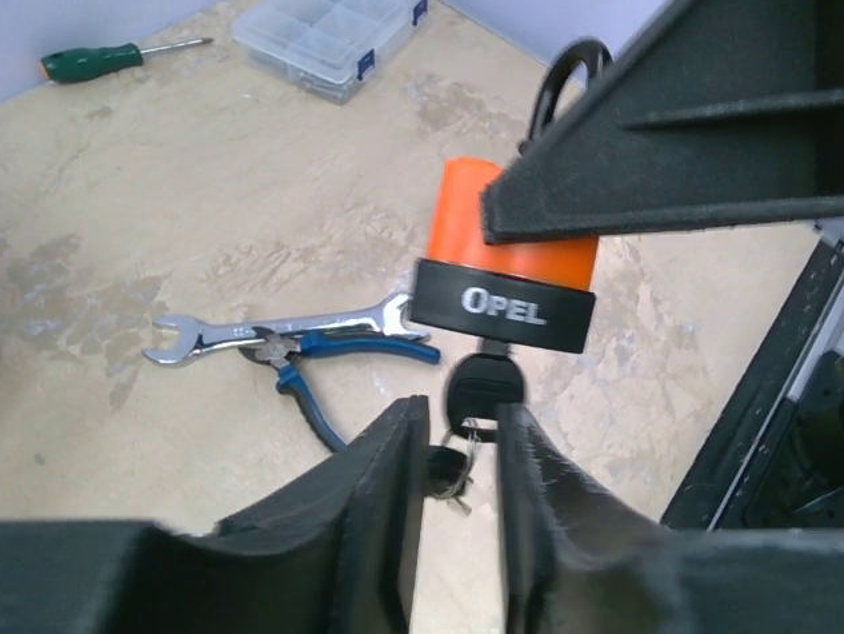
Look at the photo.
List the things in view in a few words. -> Screwdriver, clear plastic organizer box, wrench, blue-handled pliers, orange and black Opel-labelled object, black-headed key
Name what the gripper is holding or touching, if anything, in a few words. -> An orange and black object labelled Opel
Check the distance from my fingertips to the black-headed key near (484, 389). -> 1.0cm.
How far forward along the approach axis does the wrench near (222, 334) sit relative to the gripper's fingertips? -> 21.0cm.
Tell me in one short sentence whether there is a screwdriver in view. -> Yes, a screwdriver with a green handle lies at the top left.
